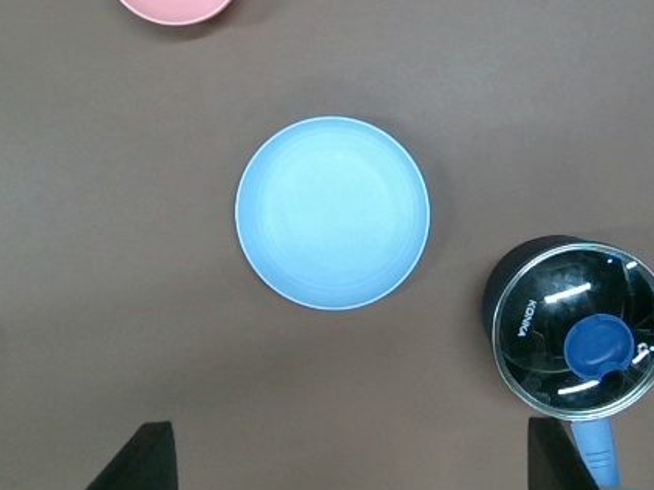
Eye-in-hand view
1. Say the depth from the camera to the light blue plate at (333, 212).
About 634 mm.
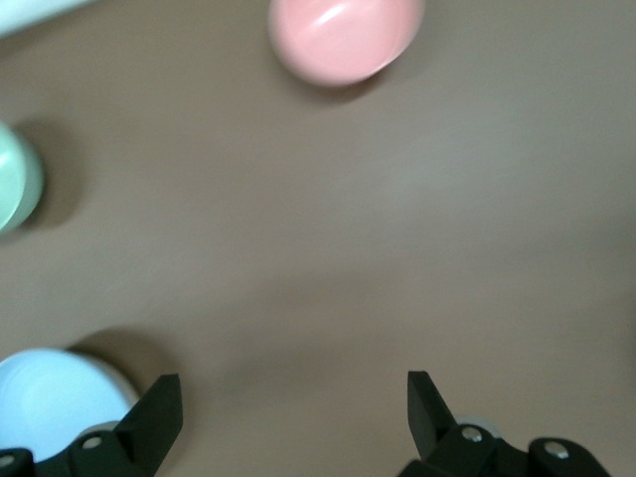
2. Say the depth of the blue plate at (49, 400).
About 422 mm.
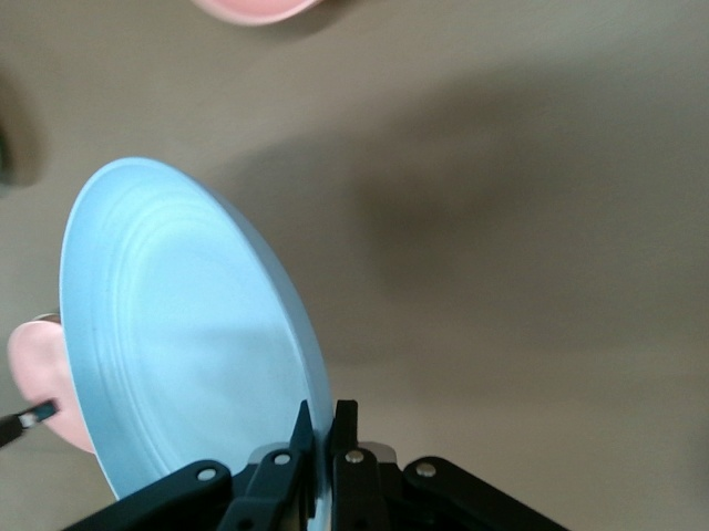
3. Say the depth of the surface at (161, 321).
About 226 mm.
